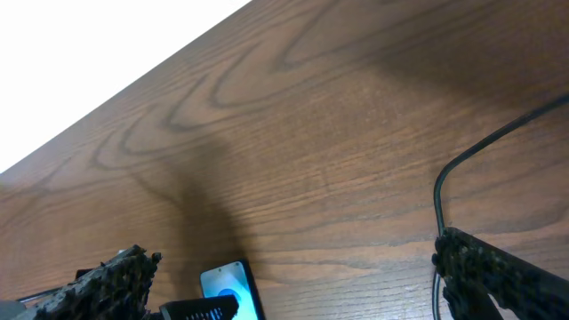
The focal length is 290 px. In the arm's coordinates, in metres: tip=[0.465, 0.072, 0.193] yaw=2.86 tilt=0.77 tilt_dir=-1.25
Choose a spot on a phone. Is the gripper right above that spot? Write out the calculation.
Phone: pixel (226, 280)
Going straight down, the gripper lands at: (386, 232)
Gap right in the picture ≈ -0.181 m
Gap up in the picture ≈ -0.062 m
Picture right, in the arm's axes = (cos(yaw), sin(yaw)) = (cos(2.86), sin(2.86)) = (-0.961, 0.278)
Picture up, in the arm's axes = (-sin(yaw), cos(yaw)) = (-0.278, -0.961)
Move = gap right × picture right + gap up × picture up = -0.181 × (-0.961, 0.278) + (-0.062) × (-0.278, -0.961) = (0.191, 0.009) m
Target = tip + move = (0.465, 0.072) + (0.191, 0.009) = (0.656, 0.081) m
Distance to move = √(0.191² + 0.009²) = 0.191 m
Lined up (within 0.02 m)? 0.191 ≥ 0.02, so no
